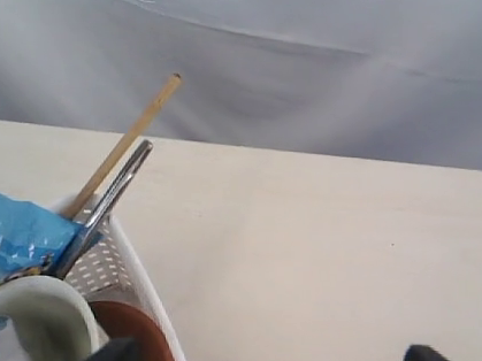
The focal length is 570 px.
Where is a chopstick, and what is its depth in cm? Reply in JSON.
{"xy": [145, 118], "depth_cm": 31.1}
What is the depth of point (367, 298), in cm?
36.7
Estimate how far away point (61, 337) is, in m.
0.29
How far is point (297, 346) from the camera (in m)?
0.35
